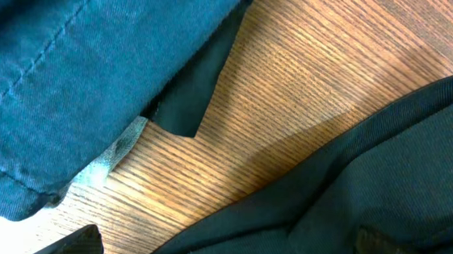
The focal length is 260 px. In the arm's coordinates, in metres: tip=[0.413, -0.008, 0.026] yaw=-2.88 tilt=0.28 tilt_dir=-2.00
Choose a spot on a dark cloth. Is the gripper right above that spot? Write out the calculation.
Dark cloth: pixel (394, 180)
Spot straight below the gripper: (215, 195)
Gap right in the picture ~ 0.089 m
Gap up in the picture ~ 0.008 m
Picture right, in the arm's axes = (cos(yaw), sin(yaw)) = (cos(-2.88), sin(-2.88)) = (-0.966, -0.259)
Picture up, in the arm's axes = (-sin(yaw), cos(yaw)) = (0.259, -0.966)
Move = gap right * picture right + gap up * picture up = 0.089 * (-0.966, -0.259) + 0.008 * (0.259, -0.966) = (-0.084, -0.031) m
Target = tip + move = (0.413, -0.008) + (-0.084, -0.031) = (0.329, -0.039) m
Length of the move = sqrt((-0.084)**2 + (-0.031)**2) = 0.090 m
Lined up (within 0.02 m)? 0.090 >= 0.02, so no
